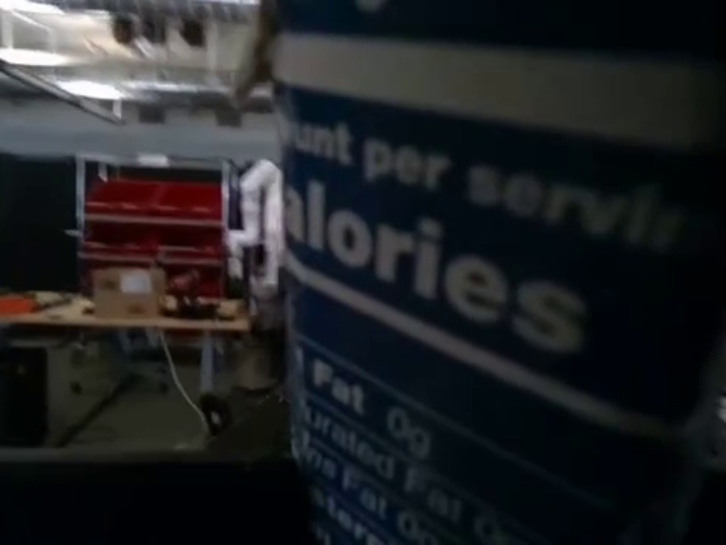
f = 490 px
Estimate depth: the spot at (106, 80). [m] Roughly 4.265m from the viewpoint.
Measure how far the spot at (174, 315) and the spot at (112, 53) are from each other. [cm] Best guess: 288.5cm.
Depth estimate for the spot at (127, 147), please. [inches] 175.9in or so.
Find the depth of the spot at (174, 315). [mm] That's 2740mm.
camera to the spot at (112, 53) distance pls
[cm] About 425.8cm from the camera.
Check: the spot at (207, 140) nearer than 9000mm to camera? yes
